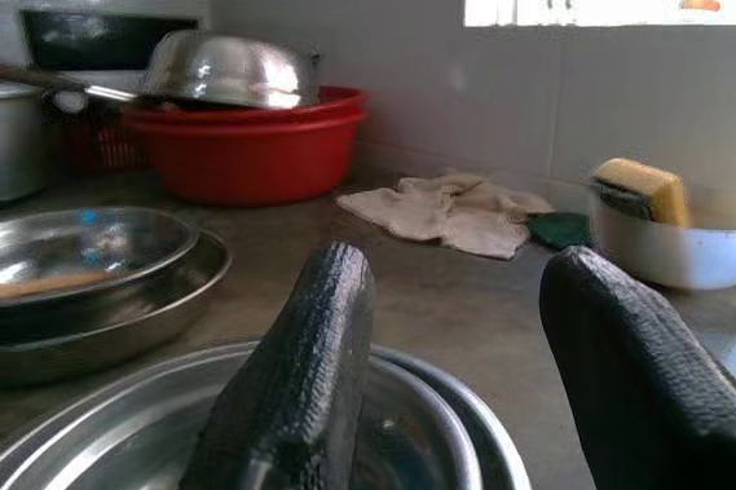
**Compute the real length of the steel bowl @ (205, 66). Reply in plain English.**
It measures roughly 0.184m.

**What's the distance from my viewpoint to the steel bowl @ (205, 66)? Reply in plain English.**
About 0.568m.

